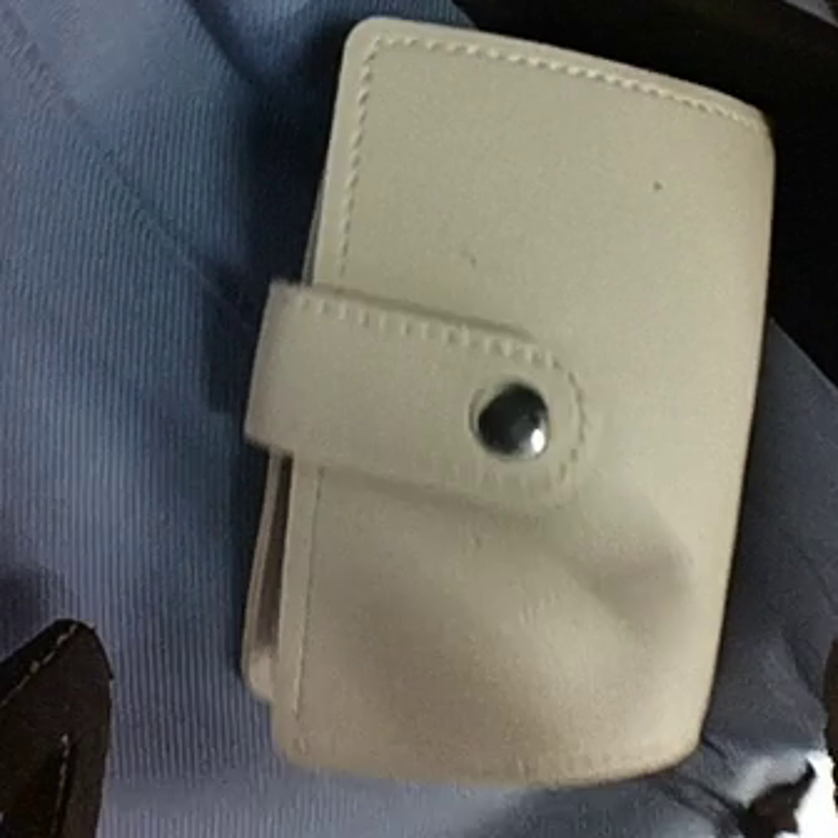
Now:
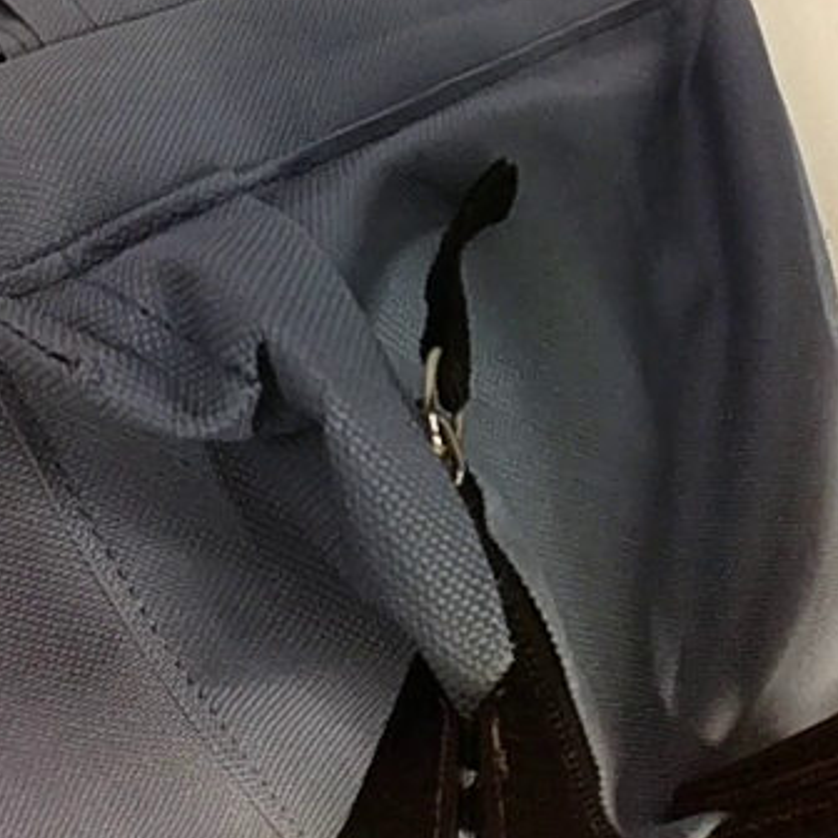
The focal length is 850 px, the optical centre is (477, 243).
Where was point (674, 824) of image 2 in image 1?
moved
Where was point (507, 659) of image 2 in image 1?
on the gripper
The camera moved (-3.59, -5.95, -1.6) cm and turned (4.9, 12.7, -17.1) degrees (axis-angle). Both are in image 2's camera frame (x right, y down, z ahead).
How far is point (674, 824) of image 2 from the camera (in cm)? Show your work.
Same point in image 1: it moved, so can't triangulate
Depth by eye: about 11.2 cm
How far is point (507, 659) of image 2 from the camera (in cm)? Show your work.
Same point in image 1: it moves with the camera, so can't triangulate
Depth by eye: about 8.5 cm
